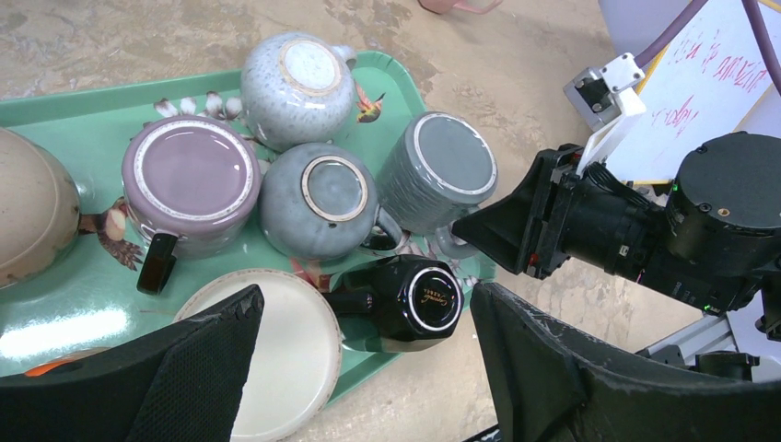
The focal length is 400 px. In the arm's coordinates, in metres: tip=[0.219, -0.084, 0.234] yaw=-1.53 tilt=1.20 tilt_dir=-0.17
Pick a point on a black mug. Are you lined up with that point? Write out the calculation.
Black mug: at (414, 298)
Going straight down, the gripper lands at: (294, 315)
Error right in the image ≈ 0.086 m
Error up in the image ≈ 0.016 m
Image right, in the arm's axes = (cos(yaw), sin(yaw)) = (cos(-1.53), sin(-1.53)) = (0.041, -0.999)
Image up, in the arm's axes = (-sin(yaw), cos(yaw)) = (0.999, 0.041)
Move = error right * image right + error up * image up = 0.086 * (0.041, -0.999) + 0.016 * (0.999, 0.041) = (0.020, -0.085) m
New position = tip + move = (0.219, -0.084) + (0.020, -0.085) = (0.239, -0.169) m
Distance to move = sqrt(0.020^2 + (-0.085)^2) = 0.087 m
Lined up (within 0.02 m)? 0.087 >= 0.02, so no
